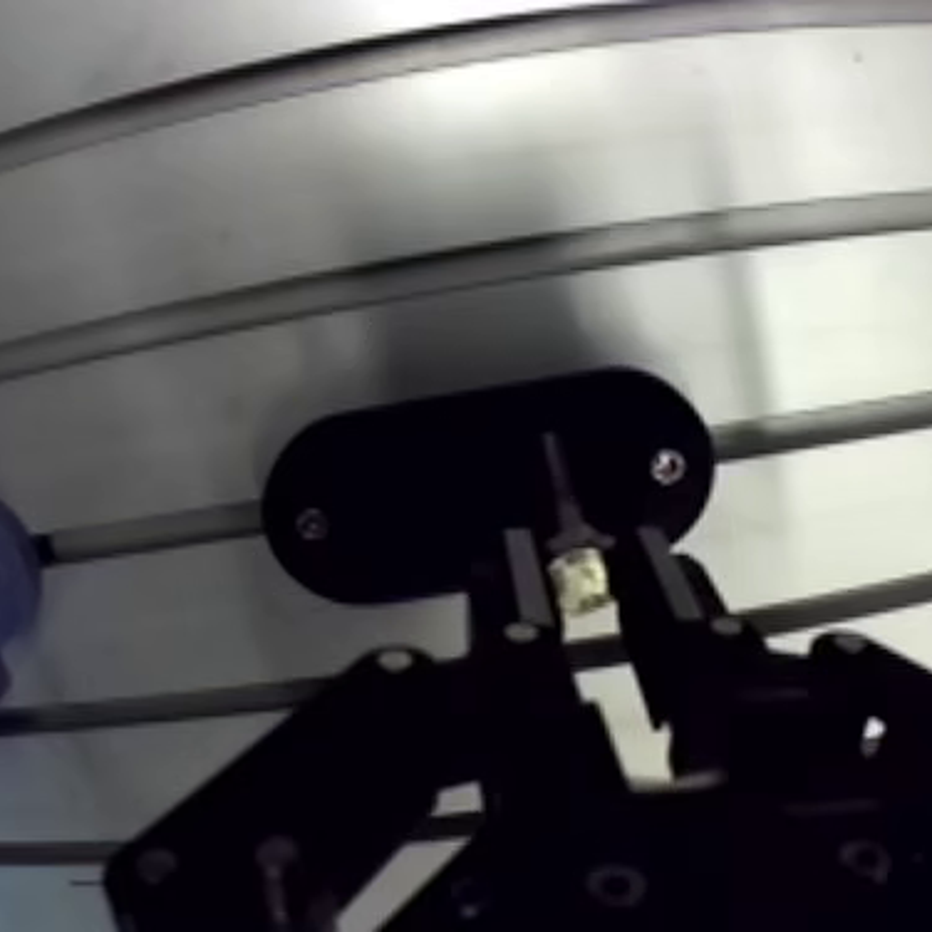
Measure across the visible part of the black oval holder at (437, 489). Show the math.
Actual size ≈ 10.3 cm
Edge pixels: (264, 525), (713, 447)
Size in the image = √((713 - 264)² + (525 - 447)²) = 456 px
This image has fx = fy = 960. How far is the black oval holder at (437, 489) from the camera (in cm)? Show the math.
Distance = focal length × actual size / size in the image = 960 × 10.3 / 456 = 21.7 cm
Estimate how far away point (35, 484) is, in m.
0.23
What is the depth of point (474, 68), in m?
0.19
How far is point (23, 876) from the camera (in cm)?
27.1
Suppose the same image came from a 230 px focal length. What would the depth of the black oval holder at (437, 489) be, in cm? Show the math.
Distance = focal length × actual size / size in the image = 230 × 10.3 / 456 = 5.2 cm
